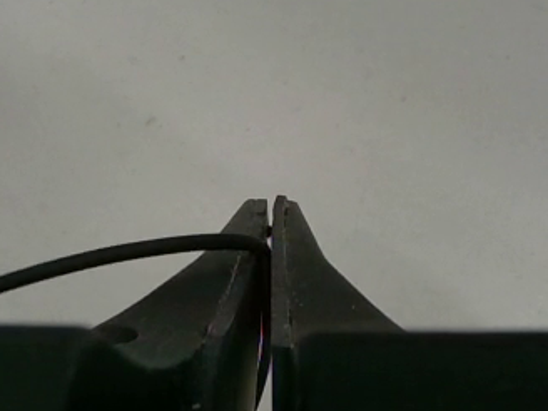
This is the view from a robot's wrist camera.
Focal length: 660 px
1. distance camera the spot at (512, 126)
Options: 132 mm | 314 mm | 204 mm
314 mm
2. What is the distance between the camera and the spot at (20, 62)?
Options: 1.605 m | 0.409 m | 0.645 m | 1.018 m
0.409 m
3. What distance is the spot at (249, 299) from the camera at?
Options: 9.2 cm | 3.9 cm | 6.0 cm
9.2 cm
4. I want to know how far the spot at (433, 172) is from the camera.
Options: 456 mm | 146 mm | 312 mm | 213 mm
312 mm
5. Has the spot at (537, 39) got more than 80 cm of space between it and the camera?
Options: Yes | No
No
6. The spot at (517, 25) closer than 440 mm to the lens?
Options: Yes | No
Yes
